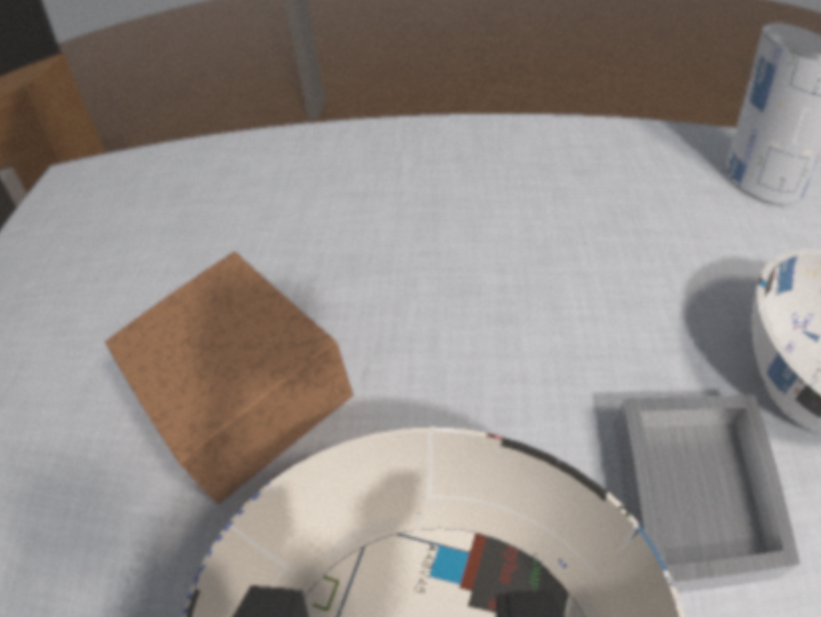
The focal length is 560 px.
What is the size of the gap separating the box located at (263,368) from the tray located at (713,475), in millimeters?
123
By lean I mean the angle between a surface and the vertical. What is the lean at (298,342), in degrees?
90
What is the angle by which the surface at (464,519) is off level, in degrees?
72
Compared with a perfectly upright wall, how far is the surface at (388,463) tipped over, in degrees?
13
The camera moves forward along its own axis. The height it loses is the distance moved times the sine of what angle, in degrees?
47
